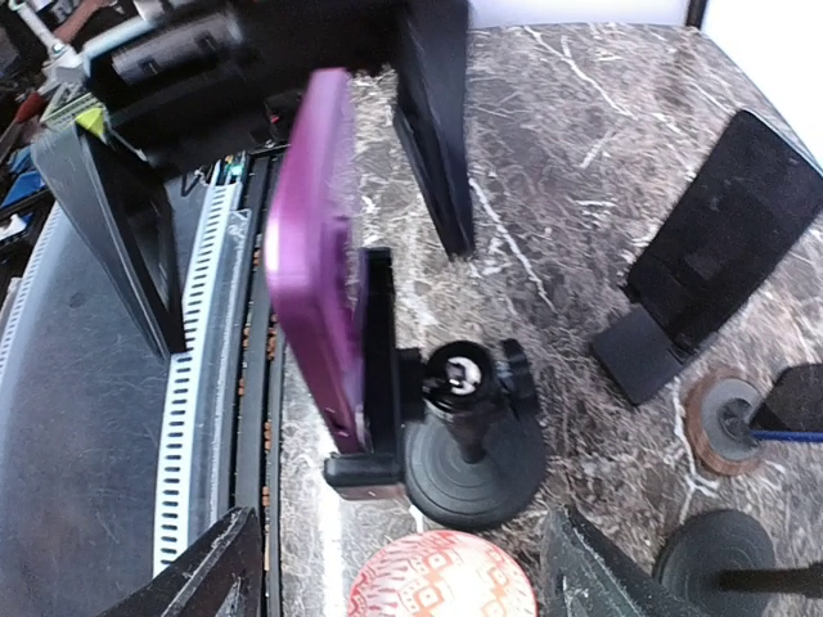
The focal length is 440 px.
* **claw alignment to the black wedge stand near (720, 251):** 181 millimetres right / 30 millimetres up
* **required lateral move for the black phone stand near (471, 465):** right
* **claw tip to the purple-cased phone distance:** 72 millimetres
* **fingertip-to-brown-based stand near (727, 418) lateral offset:** 264 millimetres right
* **camera range to the black wedge stand near (720, 251):** 203 millimetres
* **end effector approach distance the black phone stand near (471, 465):** 167 millimetres
